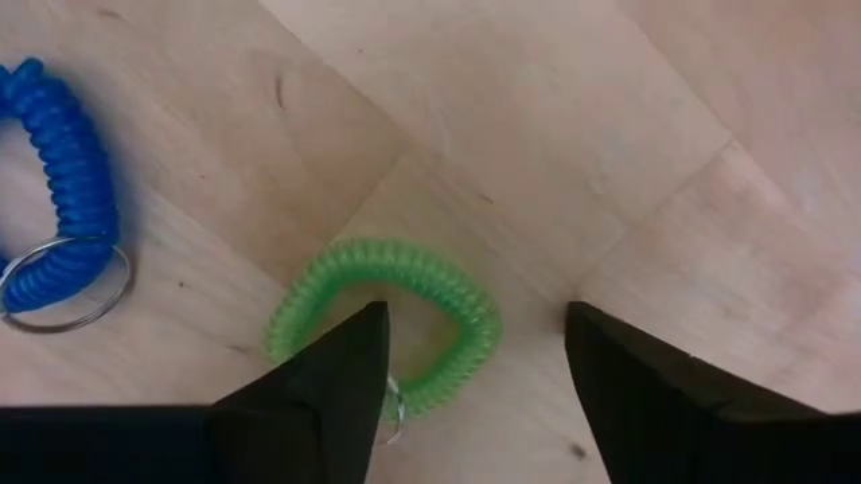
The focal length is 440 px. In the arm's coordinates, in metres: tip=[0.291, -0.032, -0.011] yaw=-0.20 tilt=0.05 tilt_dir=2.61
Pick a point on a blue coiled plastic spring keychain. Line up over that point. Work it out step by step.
Blue coiled plastic spring keychain: pixel (36, 98)
Where the gripper would land: (474, 318)
Gap right in the picture: about -0.088 m
Gap up in the picture: about 0.053 m
Picture right, in the arm's axes = (cos(yaw), sin(yaw)) = (cos(-0.20), sin(-0.20)) = (0.980, -0.199)
Picture up, in the arm's axes = (-sin(yaw), cos(yaw)) = (0.199, 0.980)
Move = gap right * picture right + gap up * picture up = -0.088 * (0.980, -0.199) + 0.053 * (0.199, 0.980) = (-0.076, 0.069) m
Target = tip + move = (0.291, -0.032) + (-0.076, 0.069) = (0.215, 0.037) m
Length of the move = sqrt((-0.076)^2 + 0.069^2) = 0.103 m
Lined up before moving (within 0.02 m)? 0.103 >= 0.02, so no
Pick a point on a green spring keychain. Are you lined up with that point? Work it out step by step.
Green spring keychain: pixel (359, 261)
Where the gripper would land: (474, 318)
Gap right in the picture: about -0.027 m
Gap up in the picture: about 0.017 m
Picture right, in the arm's axes = (cos(yaw), sin(yaw)) = (cos(-0.20), sin(-0.20)) = (0.980, -0.199)
Picture up, in the arm's axes = (-sin(yaw), cos(yaw)) = (0.199, 0.980)
Move = gap right * picture right + gap up * picture up = -0.027 * (0.980, -0.199) + 0.017 * (0.199, 0.980) = (-0.023, 0.022) m
Target = tip + move = (0.291, -0.032) + (-0.023, 0.022) = (0.268, -0.010) m
Length of the move = sqrt((-0.023)^2 + 0.022^2) = 0.032 m
Lined up (within 0.02 m)? 0.032 >= 0.02, so no
